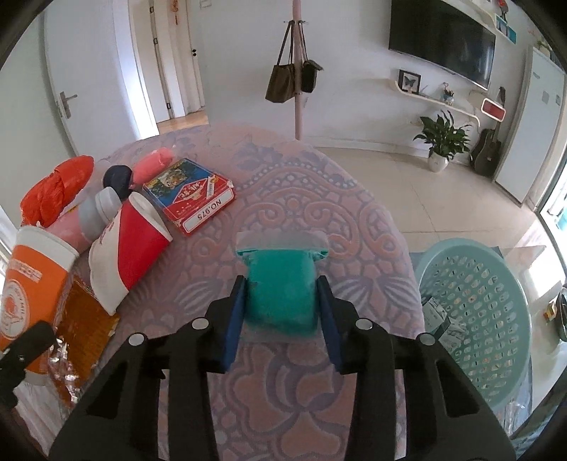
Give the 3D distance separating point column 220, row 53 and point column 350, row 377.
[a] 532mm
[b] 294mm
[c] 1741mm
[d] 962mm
c

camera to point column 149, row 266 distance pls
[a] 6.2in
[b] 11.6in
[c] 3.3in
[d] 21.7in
a

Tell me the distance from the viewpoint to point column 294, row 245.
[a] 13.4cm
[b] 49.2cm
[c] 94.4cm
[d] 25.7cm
a

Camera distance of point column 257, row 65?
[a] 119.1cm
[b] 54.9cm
a

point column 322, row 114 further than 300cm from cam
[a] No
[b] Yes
a

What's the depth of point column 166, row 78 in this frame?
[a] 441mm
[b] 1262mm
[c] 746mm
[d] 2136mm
d

